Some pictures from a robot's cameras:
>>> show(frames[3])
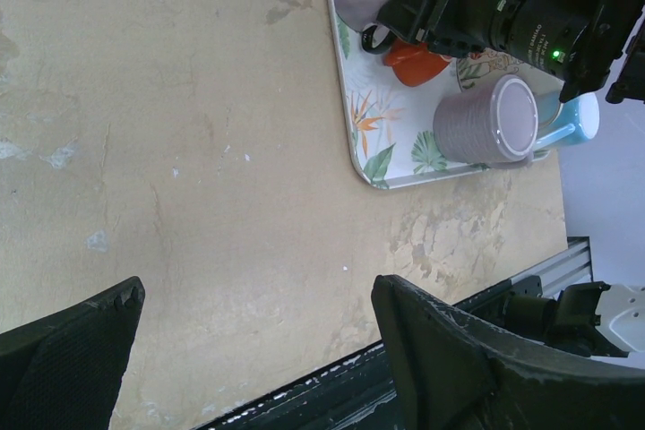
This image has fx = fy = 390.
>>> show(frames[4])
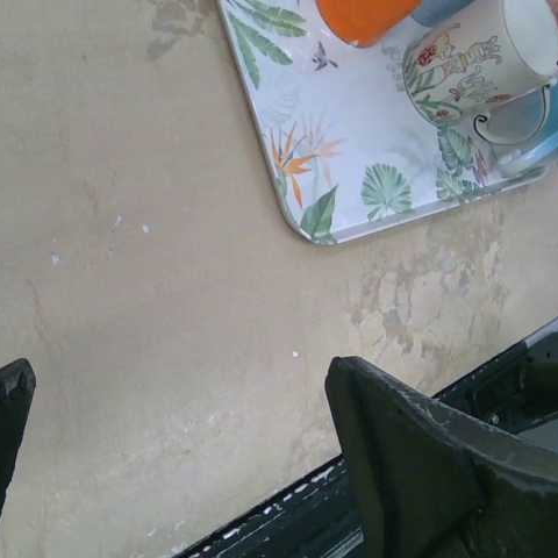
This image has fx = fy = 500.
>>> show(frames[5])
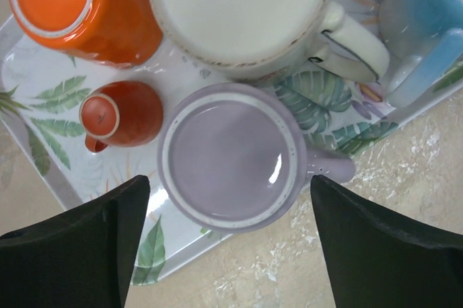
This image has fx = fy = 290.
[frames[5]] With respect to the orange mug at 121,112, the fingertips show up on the right side of the frame.
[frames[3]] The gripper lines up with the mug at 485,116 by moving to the right.
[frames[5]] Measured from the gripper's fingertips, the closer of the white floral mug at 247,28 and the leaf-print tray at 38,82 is the white floral mug.
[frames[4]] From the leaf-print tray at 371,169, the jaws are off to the left as seen in the photo.
